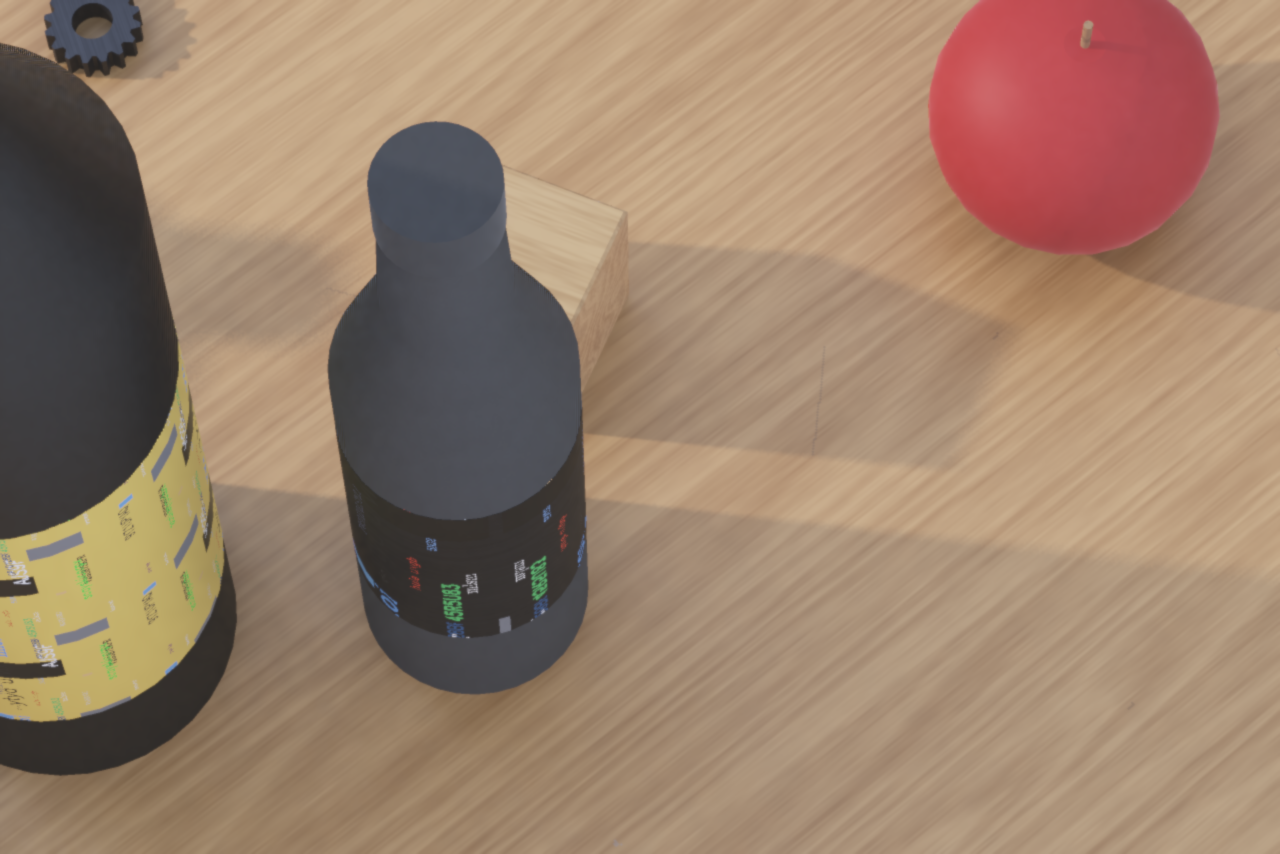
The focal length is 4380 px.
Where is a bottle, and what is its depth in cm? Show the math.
Location: (459, 427)
Edge pixels: (334, 421), (580, 394)
Size in pixels = sqrt((580 - 334)^2 + (421 - 394)^2) = 247 px
Actual size: about 5.8 cm
Depth = focal length * actual size / size in pixels = 4380 * 5.8 / 247 = 102.9 cm
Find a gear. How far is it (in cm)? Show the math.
Location: (96, 48)
Edge pixels: (46, 38), (142, 38)
Size in pixels = 142 - 46 = 96 px
Actual size: about 2.7 cm
Depth = focal length * actual size / size in pixels = 4380 * 2.7 / 96 = 123.2 cm
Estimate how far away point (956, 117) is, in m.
1.163
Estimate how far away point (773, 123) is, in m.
1.223
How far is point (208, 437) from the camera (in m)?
1.183
